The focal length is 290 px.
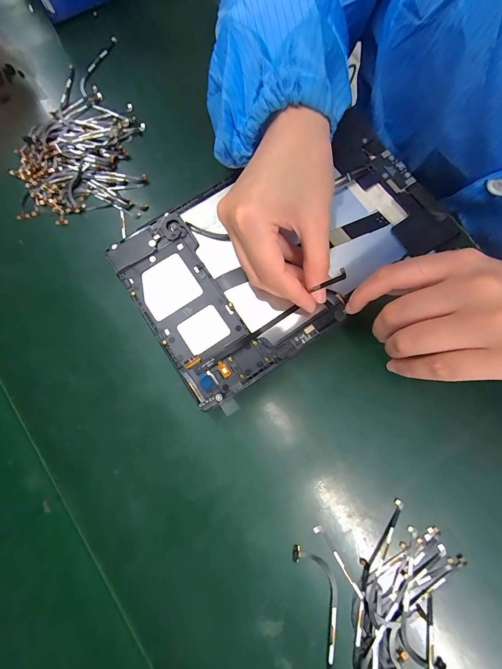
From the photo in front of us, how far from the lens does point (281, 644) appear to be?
19.7 cm

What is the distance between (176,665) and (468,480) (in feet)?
0.806

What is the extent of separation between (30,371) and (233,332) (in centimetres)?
17.5

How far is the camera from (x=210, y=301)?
0.225 m

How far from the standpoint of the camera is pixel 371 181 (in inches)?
9.53

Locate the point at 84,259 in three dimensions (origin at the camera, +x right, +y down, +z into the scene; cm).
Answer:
(-15.3, -6.9, 26.7)

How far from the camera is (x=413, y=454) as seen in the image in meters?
0.223

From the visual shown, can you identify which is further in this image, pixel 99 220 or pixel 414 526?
pixel 99 220

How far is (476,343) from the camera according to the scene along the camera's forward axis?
148 mm

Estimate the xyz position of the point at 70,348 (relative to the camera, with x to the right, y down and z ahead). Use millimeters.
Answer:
(-154, 12, 247)

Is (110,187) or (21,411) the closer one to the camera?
(21,411)

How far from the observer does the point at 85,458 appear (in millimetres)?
226

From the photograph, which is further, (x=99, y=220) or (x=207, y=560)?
(x=99, y=220)

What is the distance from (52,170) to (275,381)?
0.962 ft

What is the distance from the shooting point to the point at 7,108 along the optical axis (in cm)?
30.3

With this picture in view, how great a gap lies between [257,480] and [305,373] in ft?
0.289

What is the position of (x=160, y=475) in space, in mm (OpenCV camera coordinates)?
(-69, 108, 223)

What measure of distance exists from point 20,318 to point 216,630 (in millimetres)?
290

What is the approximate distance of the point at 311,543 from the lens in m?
0.208

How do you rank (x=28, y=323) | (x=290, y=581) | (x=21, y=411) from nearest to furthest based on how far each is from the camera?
(x=290, y=581) < (x=21, y=411) < (x=28, y=323)

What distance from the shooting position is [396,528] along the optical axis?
0.683ft

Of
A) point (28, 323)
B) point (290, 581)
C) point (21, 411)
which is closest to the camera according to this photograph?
point (290, 581)

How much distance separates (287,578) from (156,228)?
280mm
